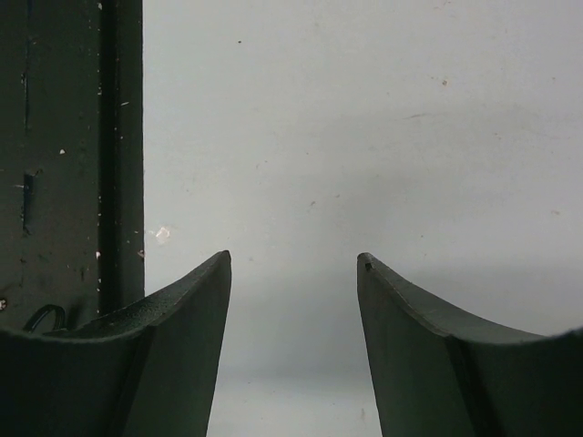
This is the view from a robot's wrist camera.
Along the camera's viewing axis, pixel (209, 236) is 28.0 centimetres out.
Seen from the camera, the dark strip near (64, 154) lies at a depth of 28.7 centimetres.
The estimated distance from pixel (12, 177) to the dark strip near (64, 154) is 4.5 centimetres.
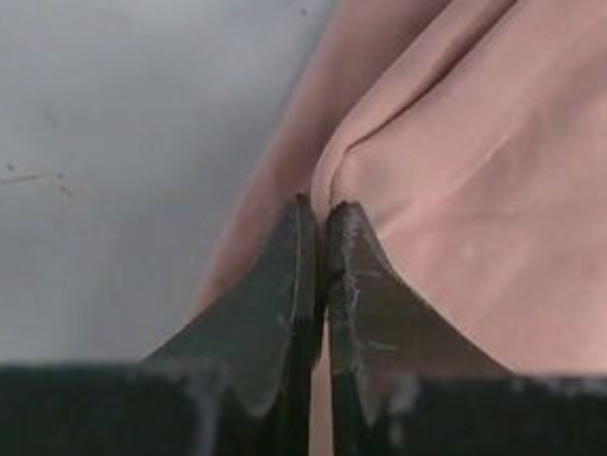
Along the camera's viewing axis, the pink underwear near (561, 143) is 16.2 centimetres out.
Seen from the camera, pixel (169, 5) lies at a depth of 17.1 centimetres.
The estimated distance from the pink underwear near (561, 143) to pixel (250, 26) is 6.8 centimetres.
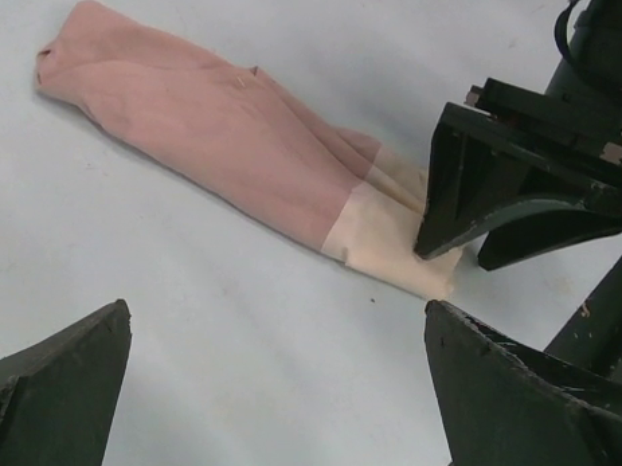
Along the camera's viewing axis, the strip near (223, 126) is 32.0 centimetres out.
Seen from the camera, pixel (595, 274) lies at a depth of 35.2 centimetres.
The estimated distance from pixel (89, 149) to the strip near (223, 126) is 8.1 centimetres.
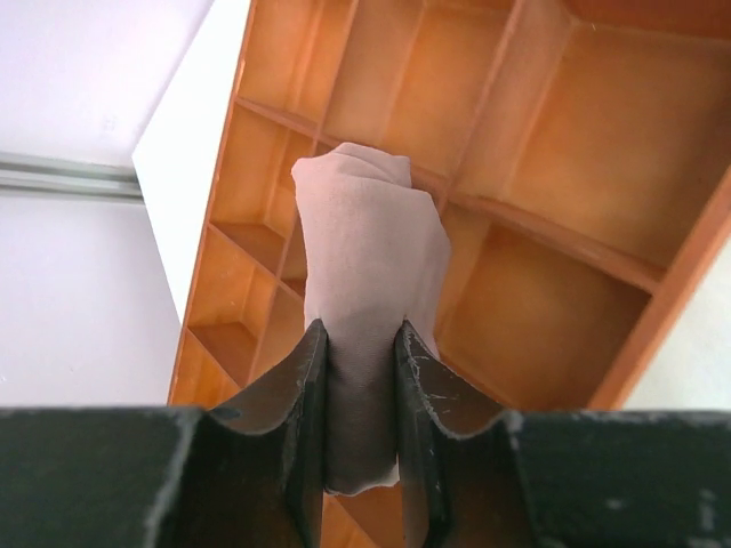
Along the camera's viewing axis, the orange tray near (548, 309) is 19.9 centimetres out.
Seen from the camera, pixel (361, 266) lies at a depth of 12.5 centimetres.
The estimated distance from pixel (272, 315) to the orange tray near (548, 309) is 15.3 centimetres.
